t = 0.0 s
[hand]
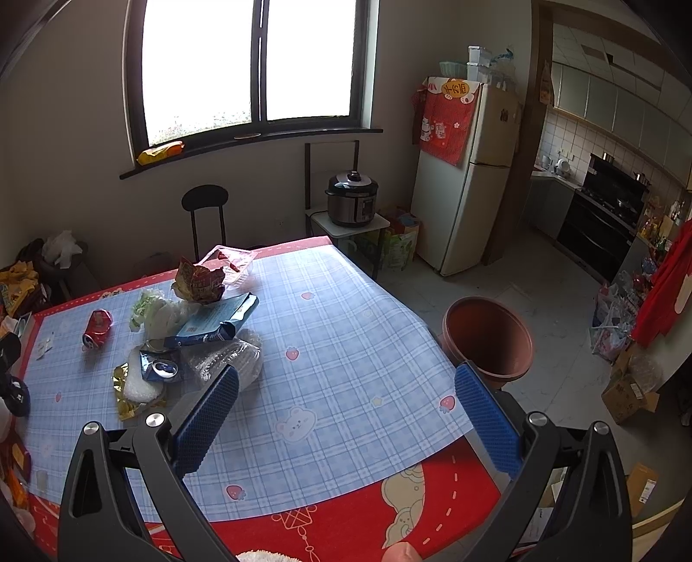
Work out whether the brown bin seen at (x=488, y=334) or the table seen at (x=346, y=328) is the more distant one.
brown bin
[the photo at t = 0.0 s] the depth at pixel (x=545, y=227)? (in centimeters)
249.5
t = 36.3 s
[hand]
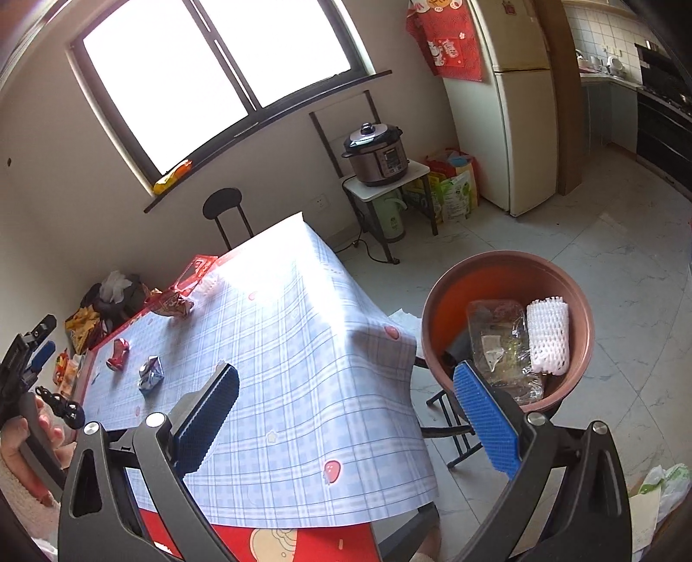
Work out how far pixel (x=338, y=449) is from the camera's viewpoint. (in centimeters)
22.0
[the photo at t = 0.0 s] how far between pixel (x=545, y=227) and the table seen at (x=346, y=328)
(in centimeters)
323.4
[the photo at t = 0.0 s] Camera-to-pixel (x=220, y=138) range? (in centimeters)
117.1
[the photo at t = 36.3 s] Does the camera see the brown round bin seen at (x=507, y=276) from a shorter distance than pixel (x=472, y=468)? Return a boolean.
true
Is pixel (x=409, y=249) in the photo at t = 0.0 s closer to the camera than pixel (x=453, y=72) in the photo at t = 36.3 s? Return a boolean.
false
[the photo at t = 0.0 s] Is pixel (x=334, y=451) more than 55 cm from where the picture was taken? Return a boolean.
false
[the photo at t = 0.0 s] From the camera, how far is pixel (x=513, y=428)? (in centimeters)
6.3
